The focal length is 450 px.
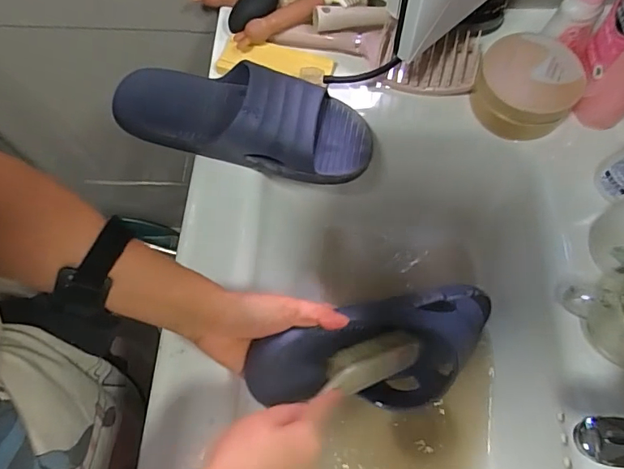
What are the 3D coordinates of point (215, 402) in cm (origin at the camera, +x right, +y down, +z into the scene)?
(-8.8, 15.4, 41.3)

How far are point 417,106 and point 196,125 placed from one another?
253 mm

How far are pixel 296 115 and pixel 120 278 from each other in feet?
0.749

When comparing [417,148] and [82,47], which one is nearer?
[417,148]

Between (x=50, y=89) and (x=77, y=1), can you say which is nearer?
(x=77, y=1)

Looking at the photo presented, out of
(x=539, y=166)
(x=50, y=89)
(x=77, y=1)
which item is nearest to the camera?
(x=539, y=166)

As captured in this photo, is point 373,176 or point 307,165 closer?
point 307,165

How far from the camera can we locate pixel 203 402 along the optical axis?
1.351ft

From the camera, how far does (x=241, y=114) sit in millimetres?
430

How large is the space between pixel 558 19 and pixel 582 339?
13.01 inches

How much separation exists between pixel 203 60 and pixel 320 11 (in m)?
0.253

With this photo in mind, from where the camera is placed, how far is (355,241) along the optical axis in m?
0.593

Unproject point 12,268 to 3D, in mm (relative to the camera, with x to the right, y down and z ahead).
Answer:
(-204, 23, 308)

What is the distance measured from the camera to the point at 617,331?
1.312 ft

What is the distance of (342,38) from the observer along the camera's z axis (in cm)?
52.8

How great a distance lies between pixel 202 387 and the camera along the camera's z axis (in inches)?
16.47

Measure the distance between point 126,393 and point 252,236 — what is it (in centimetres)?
24.5

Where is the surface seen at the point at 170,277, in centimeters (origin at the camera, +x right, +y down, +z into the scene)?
(-11.1, 3.3, 35.5)

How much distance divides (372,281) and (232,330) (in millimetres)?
275

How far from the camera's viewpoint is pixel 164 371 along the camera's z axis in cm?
42.0

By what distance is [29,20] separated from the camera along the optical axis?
651 mm

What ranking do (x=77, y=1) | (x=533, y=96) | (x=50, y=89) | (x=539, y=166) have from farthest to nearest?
1. (x=50, y=89)
2. (x=77, y=1)
3. (x=539, y=166)
4. (x=533, y=96)

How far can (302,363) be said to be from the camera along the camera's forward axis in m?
0.402
